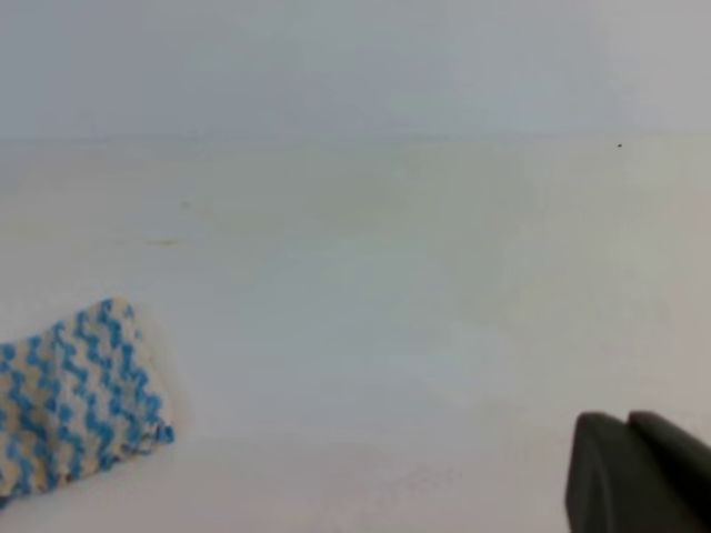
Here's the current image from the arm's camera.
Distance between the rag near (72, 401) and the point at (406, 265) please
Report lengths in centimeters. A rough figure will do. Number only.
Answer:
22
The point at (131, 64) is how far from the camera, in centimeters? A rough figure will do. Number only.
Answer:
55
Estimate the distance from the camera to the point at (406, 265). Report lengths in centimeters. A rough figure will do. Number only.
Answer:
44
